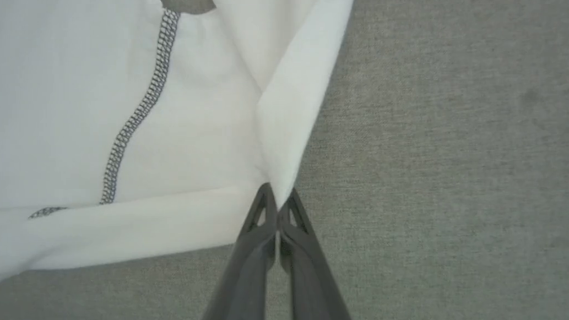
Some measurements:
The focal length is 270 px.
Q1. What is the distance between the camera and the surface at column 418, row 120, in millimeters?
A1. 131 mm

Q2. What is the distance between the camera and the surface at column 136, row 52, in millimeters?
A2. 138 mm

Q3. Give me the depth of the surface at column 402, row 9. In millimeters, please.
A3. 134 mm

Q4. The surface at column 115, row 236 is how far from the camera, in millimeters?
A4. 138 mm

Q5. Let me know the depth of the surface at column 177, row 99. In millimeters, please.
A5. 134 mm

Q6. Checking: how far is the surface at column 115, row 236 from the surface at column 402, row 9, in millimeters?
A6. 186 mm

